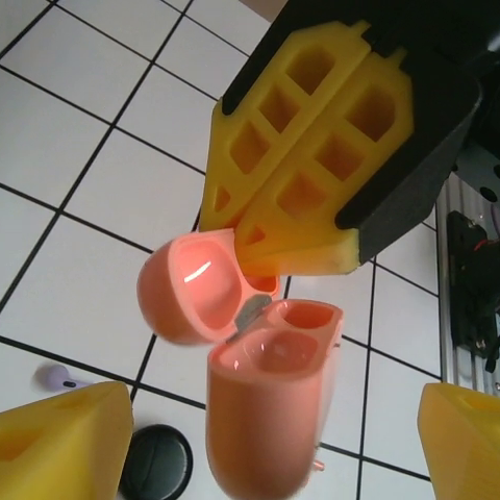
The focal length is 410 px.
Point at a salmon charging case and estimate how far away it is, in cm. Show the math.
Location: (273, 361)
Endpoints: (207, 232), (311, 470)
Apparent size = sqrt((311 - 207)^2 + (470 - 232)^2) = 260 px
True size ≈ 5.1 cm
Depth = focal length * true size / apparent size = 410 * 5.1 / 260 = 8.0 cm
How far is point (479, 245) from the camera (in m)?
0.543
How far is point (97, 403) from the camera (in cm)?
7.9
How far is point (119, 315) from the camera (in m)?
0.299
